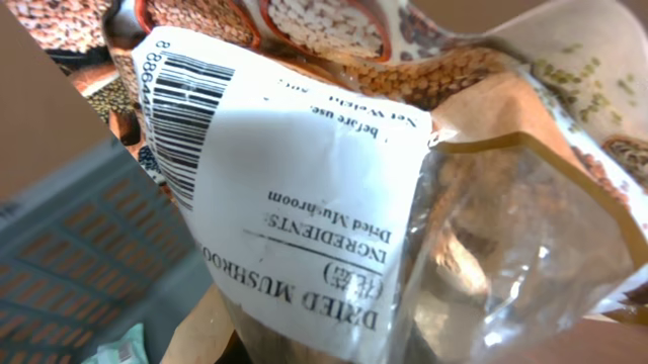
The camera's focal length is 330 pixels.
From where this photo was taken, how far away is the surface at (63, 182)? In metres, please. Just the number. 0.246
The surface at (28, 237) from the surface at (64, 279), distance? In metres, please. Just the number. 0.074
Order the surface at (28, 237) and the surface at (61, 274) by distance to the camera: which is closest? surface at (28, 237)
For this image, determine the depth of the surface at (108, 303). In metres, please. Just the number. 0.374
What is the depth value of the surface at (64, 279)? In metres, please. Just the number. 0.299
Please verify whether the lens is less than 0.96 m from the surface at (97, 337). Yes.
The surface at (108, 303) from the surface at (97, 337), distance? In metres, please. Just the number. 0.060
